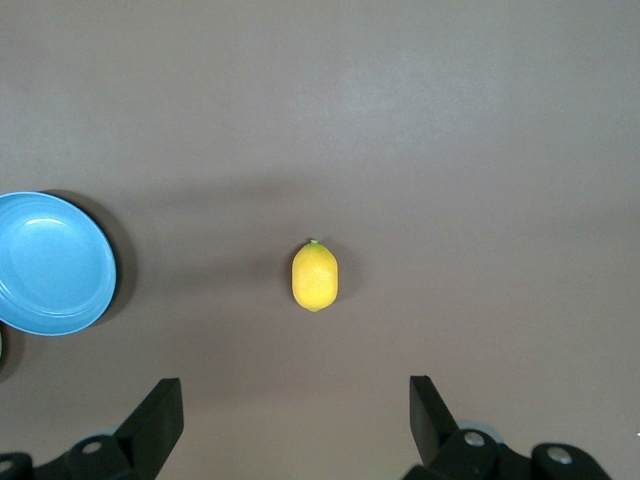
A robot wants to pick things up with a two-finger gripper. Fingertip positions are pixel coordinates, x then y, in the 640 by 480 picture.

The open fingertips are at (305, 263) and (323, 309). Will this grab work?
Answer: No

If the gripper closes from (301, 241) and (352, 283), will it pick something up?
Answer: No

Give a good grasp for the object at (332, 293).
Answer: [[285, 275], [344, 275]]

